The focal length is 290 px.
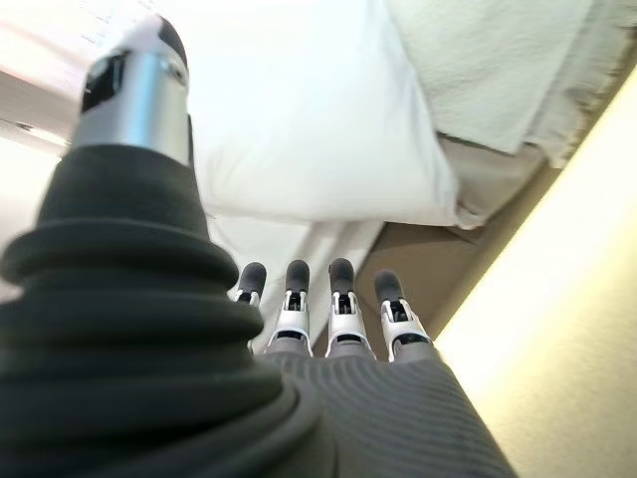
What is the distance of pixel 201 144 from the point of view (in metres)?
0.74

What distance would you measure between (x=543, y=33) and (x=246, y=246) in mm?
655

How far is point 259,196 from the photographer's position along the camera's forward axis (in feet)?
2.00

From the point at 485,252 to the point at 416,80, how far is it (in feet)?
0.97

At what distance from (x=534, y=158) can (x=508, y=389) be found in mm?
428

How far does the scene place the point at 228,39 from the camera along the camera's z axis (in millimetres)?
706

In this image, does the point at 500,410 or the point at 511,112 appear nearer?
the point at 511,112

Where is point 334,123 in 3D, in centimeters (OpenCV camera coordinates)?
(7.3, -19.5, 48.7)

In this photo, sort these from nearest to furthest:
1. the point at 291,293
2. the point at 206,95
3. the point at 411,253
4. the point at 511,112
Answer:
the point at 291,293 < the point at 511,112 < the point at 411,253 < the point at 206,95

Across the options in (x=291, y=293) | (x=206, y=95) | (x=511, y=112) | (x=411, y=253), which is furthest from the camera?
(x=206, y=95)

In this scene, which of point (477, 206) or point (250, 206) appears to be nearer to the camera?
point (477, 206)

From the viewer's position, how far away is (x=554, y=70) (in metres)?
0.41

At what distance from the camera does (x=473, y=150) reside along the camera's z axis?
456mm

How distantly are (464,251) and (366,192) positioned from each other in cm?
19.9

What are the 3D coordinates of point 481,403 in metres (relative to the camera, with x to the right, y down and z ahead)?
(0.379, 0.320, 0.585)

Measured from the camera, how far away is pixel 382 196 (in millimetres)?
464

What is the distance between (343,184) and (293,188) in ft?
0.33

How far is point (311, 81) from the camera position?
0.52 meters

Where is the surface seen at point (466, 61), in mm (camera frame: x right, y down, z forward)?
(261, -269, 437)

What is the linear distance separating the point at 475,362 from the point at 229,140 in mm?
703

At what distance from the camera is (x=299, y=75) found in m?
0.55

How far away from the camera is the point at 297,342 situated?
0.13 meters

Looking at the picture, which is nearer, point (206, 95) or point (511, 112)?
point (511, 112)
